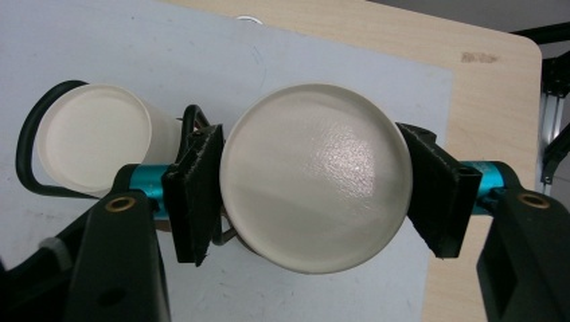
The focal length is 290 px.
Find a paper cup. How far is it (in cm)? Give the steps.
Pixel: (104, 130)
Endpoints: (78, 191), (134, 95)
Size in pixels = sqrt((134 - 78)**2 + (191 - 95)**2) = 111 px
True size ~ 5.2 cm
Depth = focal length * true size / size in pixels = 290 * 5.2 / 111 = 13.6 cm
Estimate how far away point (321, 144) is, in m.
0.095
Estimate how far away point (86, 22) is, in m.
0.308
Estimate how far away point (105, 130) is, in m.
0.141
